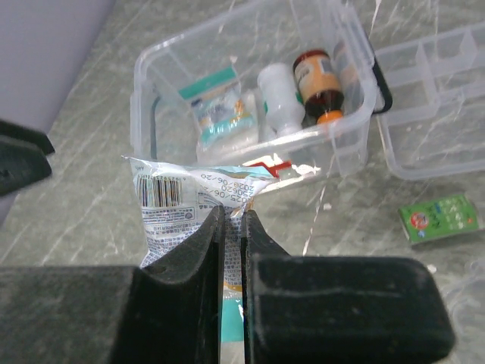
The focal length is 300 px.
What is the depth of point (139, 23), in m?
0.55
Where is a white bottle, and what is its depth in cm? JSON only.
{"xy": [285, 111], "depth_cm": 33.4}
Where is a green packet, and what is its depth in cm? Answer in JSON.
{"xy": [452, 215], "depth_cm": 26.4}
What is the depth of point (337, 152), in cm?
27.4
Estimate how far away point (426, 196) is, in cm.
29.6
